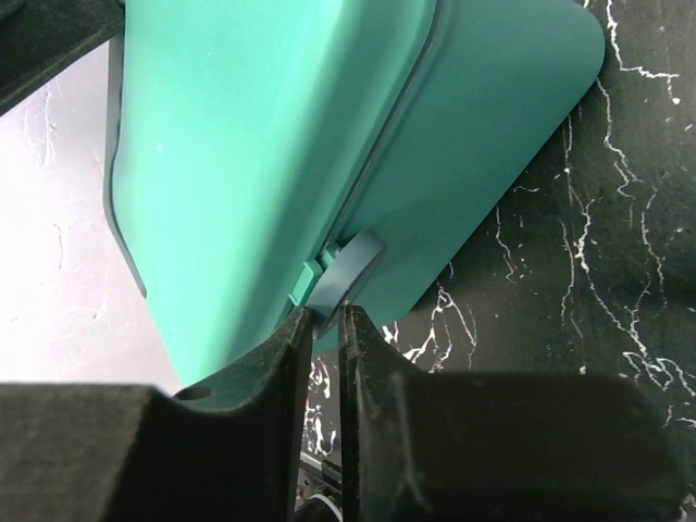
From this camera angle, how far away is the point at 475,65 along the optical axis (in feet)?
0.403

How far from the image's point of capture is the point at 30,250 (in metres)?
0.507

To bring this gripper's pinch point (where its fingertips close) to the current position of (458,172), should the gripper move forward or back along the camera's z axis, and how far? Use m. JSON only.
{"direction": "forward", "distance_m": 0.021}

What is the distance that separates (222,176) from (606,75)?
0.168m

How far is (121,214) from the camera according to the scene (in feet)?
0.783

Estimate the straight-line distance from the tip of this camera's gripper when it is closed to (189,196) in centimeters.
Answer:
6.8

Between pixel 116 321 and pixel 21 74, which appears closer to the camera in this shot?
pixel 21 74

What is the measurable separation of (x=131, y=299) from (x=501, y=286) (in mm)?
509

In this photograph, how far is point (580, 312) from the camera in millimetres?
211

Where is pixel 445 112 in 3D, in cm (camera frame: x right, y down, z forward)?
(3.0, -4.7, 13.1)

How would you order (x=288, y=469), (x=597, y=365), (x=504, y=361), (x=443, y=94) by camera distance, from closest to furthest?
1. (x=288, y=469)
2. (x=443, y=94)
3. (x=597, y=365)
4. (x=504, y=361)

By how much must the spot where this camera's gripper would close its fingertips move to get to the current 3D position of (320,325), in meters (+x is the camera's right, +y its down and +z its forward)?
(-0.002, 0.004, 0.000)

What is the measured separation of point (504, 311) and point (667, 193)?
0.323 ft

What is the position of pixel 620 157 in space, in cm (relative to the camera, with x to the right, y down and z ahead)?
(11.9, -4.7, 18.5)

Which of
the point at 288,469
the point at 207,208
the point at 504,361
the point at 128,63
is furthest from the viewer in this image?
the point at 504,361

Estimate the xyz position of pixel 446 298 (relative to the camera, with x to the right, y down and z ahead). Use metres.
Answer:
(0.062, 0.021, 0.273)

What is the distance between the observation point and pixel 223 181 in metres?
0.139

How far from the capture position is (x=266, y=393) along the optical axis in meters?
0.071

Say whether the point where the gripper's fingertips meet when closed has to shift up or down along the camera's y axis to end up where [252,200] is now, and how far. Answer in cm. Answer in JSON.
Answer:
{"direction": "up", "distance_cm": 3.6}

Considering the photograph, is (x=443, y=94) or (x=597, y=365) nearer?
(x=443, y=94)

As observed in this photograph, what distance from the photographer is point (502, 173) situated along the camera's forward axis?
202mm

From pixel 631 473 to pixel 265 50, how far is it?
0.368ft

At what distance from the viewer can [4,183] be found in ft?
1.608

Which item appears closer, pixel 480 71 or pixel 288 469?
pixel 288 469

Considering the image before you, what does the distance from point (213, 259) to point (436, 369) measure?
18.8cm

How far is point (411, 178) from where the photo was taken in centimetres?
15.1

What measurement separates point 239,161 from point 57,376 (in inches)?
21.40
